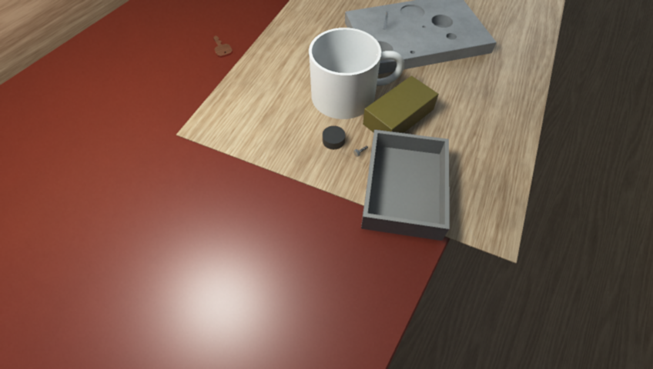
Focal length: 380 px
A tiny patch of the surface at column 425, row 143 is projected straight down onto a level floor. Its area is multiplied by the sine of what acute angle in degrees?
0°

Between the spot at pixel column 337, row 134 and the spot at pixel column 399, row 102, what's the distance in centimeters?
9.1 cm

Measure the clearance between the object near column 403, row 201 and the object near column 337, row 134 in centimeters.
3.5 cm

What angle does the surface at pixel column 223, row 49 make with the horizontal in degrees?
0°

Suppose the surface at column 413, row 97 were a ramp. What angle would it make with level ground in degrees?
0°

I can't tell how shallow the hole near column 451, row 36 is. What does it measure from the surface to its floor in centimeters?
0.8 cm

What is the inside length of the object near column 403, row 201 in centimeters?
11.4 cm

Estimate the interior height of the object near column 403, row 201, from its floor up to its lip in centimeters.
2.6 cm

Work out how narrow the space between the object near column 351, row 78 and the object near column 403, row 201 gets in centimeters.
5.2 cm

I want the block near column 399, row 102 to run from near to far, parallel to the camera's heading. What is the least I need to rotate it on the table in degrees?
48°

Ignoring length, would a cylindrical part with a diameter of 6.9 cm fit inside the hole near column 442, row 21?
No

